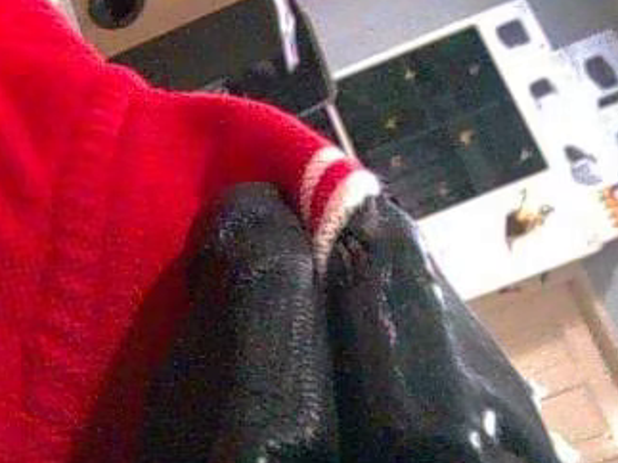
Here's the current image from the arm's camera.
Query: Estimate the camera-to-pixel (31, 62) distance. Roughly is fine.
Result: approx. 107 mm
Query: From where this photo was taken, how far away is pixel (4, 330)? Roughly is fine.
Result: approx. 87 mm
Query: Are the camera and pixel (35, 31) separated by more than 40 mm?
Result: yes
